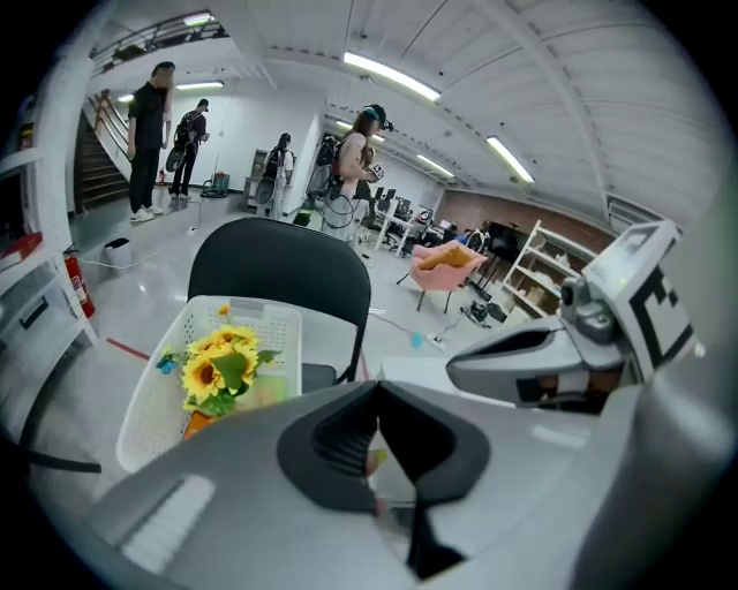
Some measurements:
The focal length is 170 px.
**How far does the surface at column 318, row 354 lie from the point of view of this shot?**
Somewhere near 1.022 m.

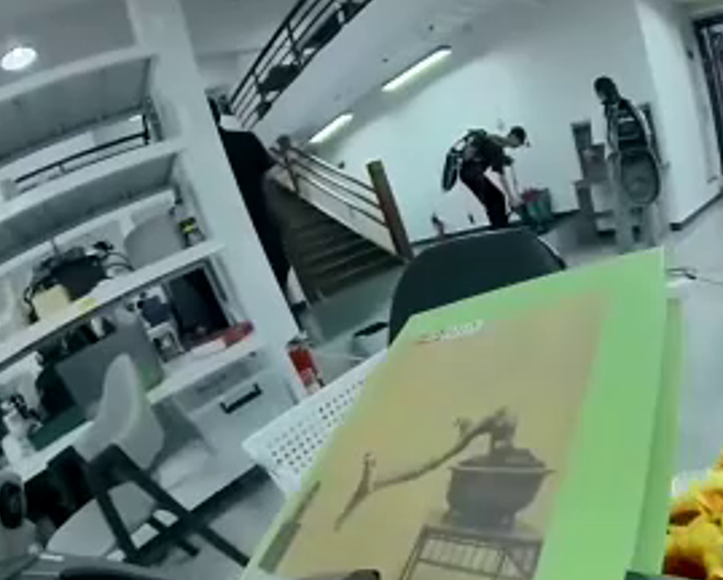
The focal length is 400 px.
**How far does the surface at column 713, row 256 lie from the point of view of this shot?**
Somewhere near 2.238 m.

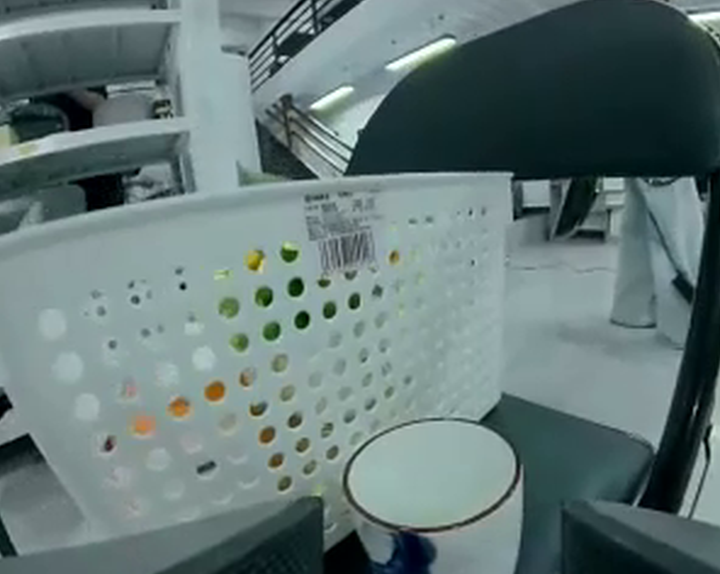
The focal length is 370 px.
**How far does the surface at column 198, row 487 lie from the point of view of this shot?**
Somewhere near 0.144 m.

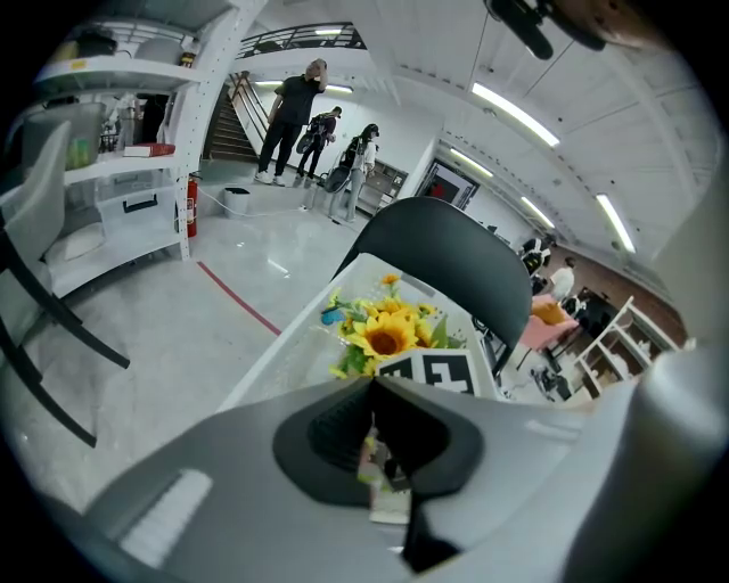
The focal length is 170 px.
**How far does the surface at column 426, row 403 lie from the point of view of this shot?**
Somewhere near 0.069 m.

